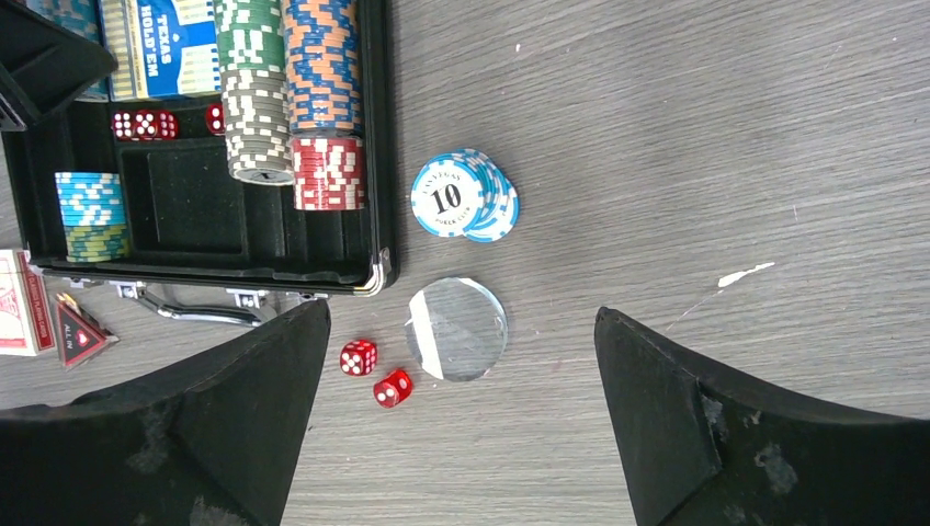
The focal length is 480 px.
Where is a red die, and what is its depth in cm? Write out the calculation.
Location: (395, 388)
Edge pixels: (378, 400), (410, 377)
Span in the image = √((410 - 378)² + (400 - 377)²) = 39 px
Physical span ≈ 2.4 cm
Depth = focal length × physical span / span in the image = 480 × 2.4 / 39 = 29.5 cm
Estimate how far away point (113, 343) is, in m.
0.386
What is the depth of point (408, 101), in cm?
27.6
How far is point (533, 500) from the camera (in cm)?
29.5
